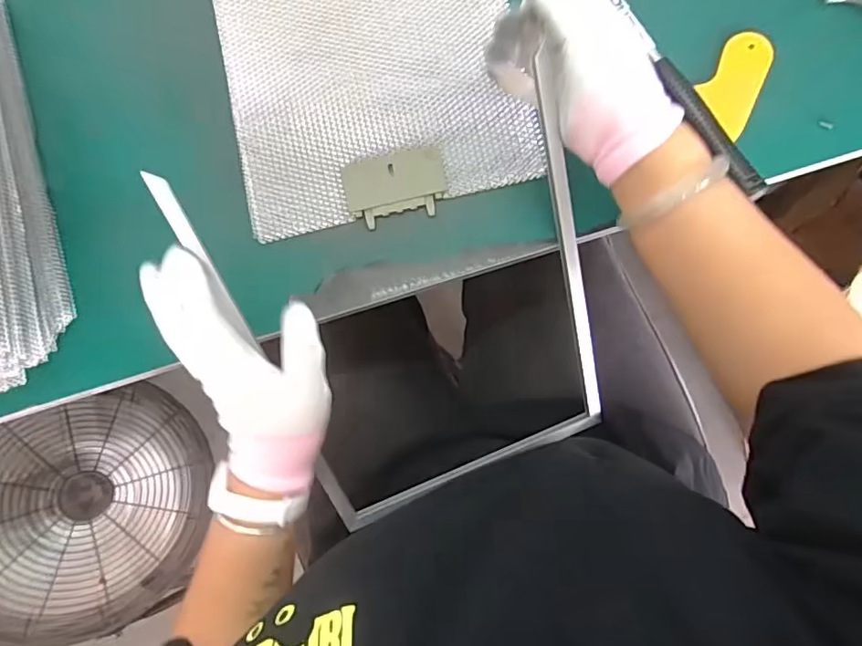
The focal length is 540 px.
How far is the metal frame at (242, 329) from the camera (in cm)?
44.7
